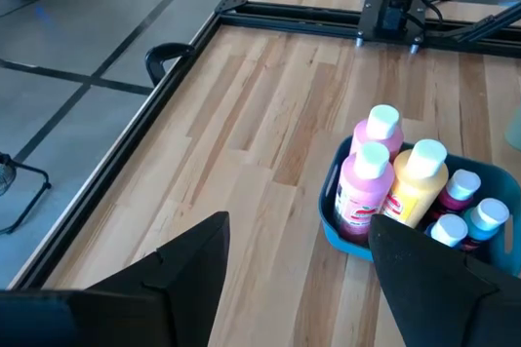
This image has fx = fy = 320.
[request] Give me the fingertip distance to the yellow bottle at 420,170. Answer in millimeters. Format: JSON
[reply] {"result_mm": 201}
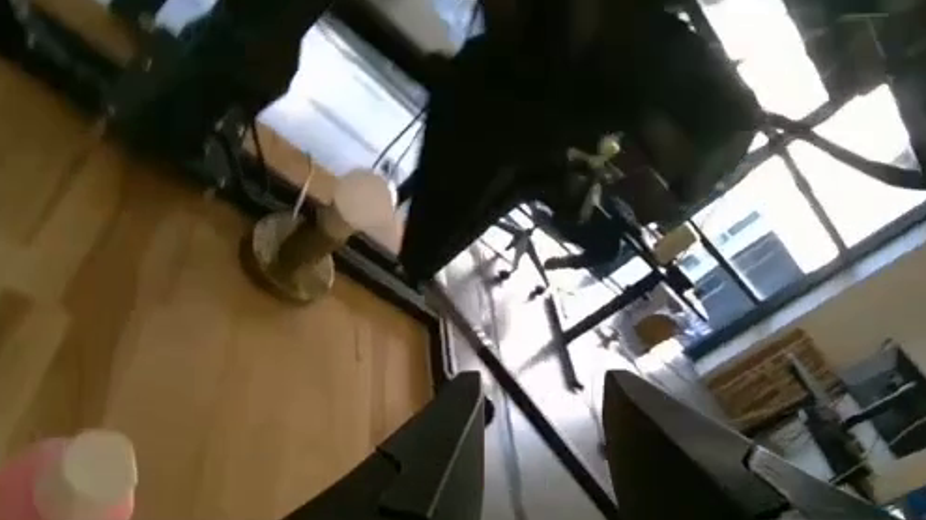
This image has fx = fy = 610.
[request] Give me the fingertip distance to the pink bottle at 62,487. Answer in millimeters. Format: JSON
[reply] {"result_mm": 190}
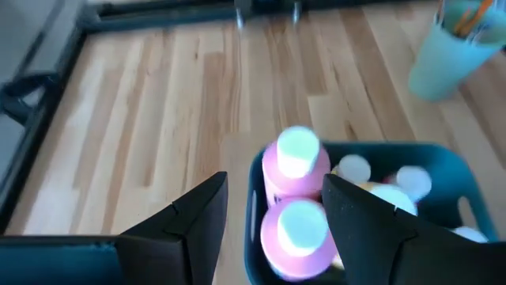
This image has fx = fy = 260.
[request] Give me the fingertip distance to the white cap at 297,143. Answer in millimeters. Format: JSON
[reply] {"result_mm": 61}
